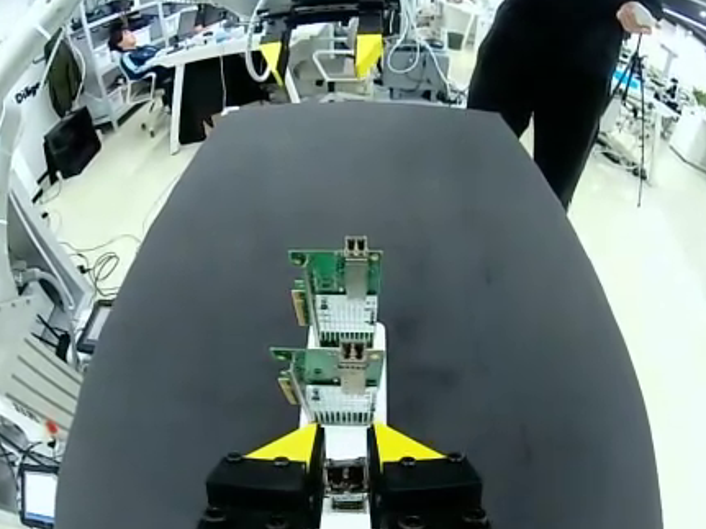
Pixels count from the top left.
For pixel [67, 334] versus pixel [297, 64], closer to the camera is pixel [67, 334].
Seen from the camera, pixel [488, 346] lies at a depth of 0.34 meters.
The depth of pixel [606, 189] is 1.96 meters.
From the look of it, pixel [104, 107] is 2.57 meters from the camera.
The z-distance from the camera to pixel [639, 356] is 1.12 meters.
From the look of it, pixel [125, 464] is 0.26 meters from the camera.
